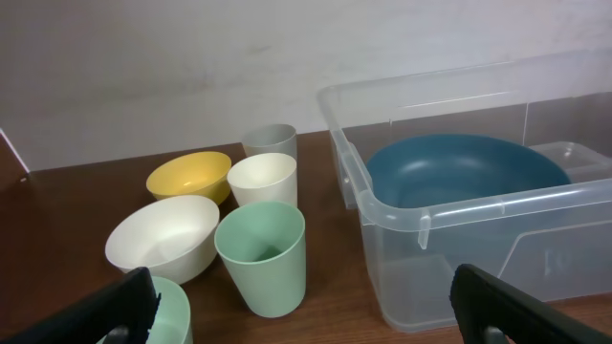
With the camera at the origin and axes x right, y up, z backward, what are the coordinates of the green cup in cm?

(-4.5, -6.6, -29.7)

